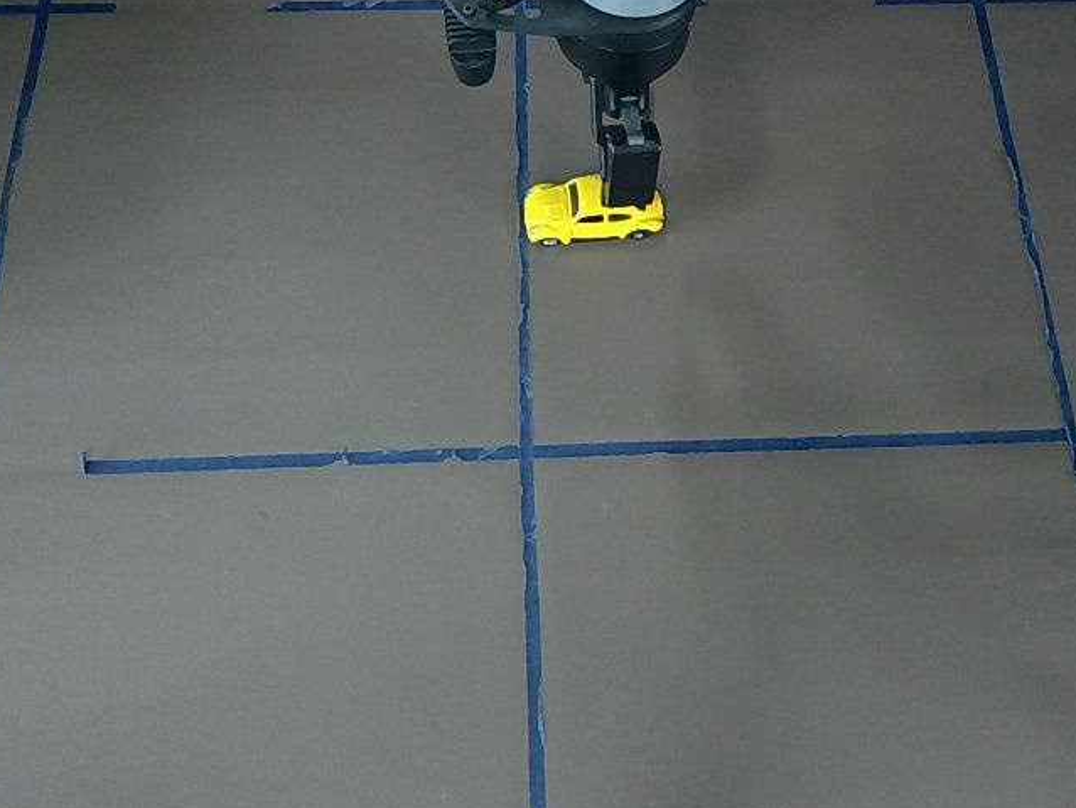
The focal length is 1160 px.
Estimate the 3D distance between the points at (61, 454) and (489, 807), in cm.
38.4
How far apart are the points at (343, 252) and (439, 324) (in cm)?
9.5
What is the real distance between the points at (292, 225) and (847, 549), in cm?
48.1
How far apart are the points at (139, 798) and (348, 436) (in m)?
0.26
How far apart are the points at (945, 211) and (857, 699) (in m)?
0.39
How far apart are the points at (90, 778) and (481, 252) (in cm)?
44.2
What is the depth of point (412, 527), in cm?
80.8
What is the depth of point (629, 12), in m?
0.57
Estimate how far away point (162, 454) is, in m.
0.82
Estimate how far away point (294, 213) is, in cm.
90.6
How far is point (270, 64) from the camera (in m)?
0.96
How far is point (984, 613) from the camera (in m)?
0.81
